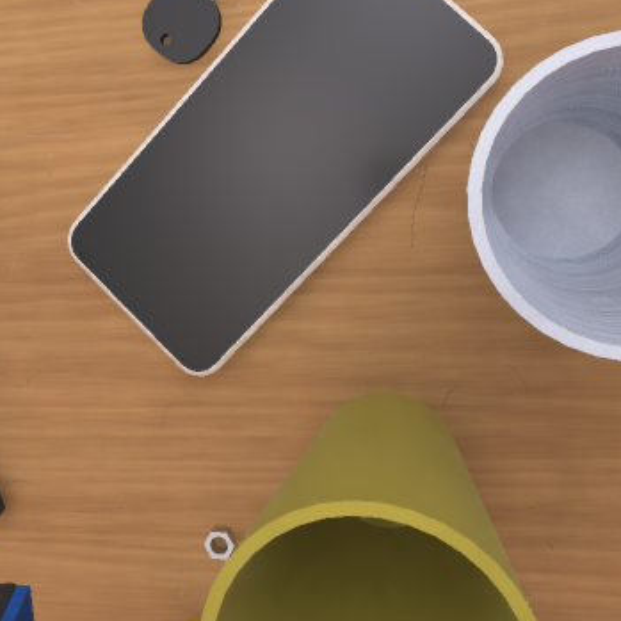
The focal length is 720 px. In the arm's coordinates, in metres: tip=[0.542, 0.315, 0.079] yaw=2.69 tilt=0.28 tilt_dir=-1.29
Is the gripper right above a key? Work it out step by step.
Key: pixel (193, 8)
Going straight down, the gripper lands at: (369, 427)
Offset right in the image ≈ -0.062 m
Offset up in the image ≈ 0.132 m
Image right, in the arm's axes = (cos(yaw), sin(yaw)) = (cos(2.69), sin(2.69)) = (-0.900, 0.436)
Image up, in the arm's axes = (-sin(yaw), cos(yaw)) = (-0.436, -0.900)
Move = offset right * image right + offset up * image up = -0.062 * (-0.900, 0.436) + 0.132 * (-0.436, -0.900) = (-0.002, -0.146) m
Goal = tip + move = (0.542, 0.315) + (-0.002, -0.146) = (0.540, 0.169) m
Length of the move = sqrt((-0.002)^2 + (-0.146)^2) = 0.146 m
Lined up (within 0.02 m)? 0.146 >= 0.02, so no
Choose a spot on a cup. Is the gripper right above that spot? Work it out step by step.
Cup: pixel (372, 557)
Going straight down, the gripper lands at: (369, 427)
Offset right in the image ≈ 0.000 m
Offset up in the image ≈ -0.047 m
Image right, in the arm's axes = (cos(yaw), sin(yaw)) = (cos(2.69), sin(2.69)) = (-0.900, 0.436)
Image up, in the arm's axes = (-sin(yaw), cos(yaw)) = (-0.436, -0.900)
Move = offset right * image right + offset up * image up = 0.000 * (-0.900, 0.436) + (-0.047) * (-0.436, -0.900) = (0.020, 0.042) m
Goal = tip + move = (0.542, 0.315) + (0.020, 0.042) = (0.562, 0.357) m
Length of the move = sqrt(0.020^2 + 0.042^2) = 0.047 m
Lined up (within 0.02 m)? 0.047 >= 0.02, so no
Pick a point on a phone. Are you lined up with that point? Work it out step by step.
Phone: pixel (283, 146)
Going straight down, the gripper lands at: (369, 427)
Offset right in the image ≈ -0.029 m
Offset up in the image ≈ 0.084 m
Image right, in the arm's axes = (cos(yaw), sin(yaw)) = (cos(2.69), sin(2.69)) = (-0.900, 0.436)
Image up, in the arm's axes = (-sin(yaw), cos(yaw)) = (-0.436, -0.900)
Move = offset right * image right + offset up * image up = -0.029 * (-0.900, 0.436) + 0.084 * (-0.436, -0.900) = (-0.011, -0.088) m
Goal = tip + move = (0.542, 0.315) + (-0.011, -0.088) = (0.531, 0.227) m
Length of the move = sqrt((-0.011)^2 + (-0.088)^2) = 0.089 m
Lined up (within 0.02 m)? 0.089 >= 0.02, so no
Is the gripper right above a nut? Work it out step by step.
Nut: pixel (216, 547)
Going straight down, the gripper lands at: (369, 427)
Offset right in the image ≈ -0.056 m
Offset up in the image ≈ -0.058 m
Image right, in the arm's axes = (cos(yaw), sin(yaw)) = (cos(2.69), sin(2.69)) = (-0.900, 0.436)
Image up, in the arm's axes = (-sin(yaw), cos(yaw)) = (-0.436, -0.900)
Move = offset right * image right + offset up * image up = -0.056 * (-0.900, 0.436) + (-0.058) * (-0.436, -0.900) = (0.076, 0.028) m
Goal = tip + move = (0.542, 0.315) + (0.076, 0.028) = (0.618, 0.343) m
Length of the move = sqrt(0.076^2 + 0.028^2) = 0.081 m
Lined up (within 0.02 m)? 0.081 >= 0.02, so no
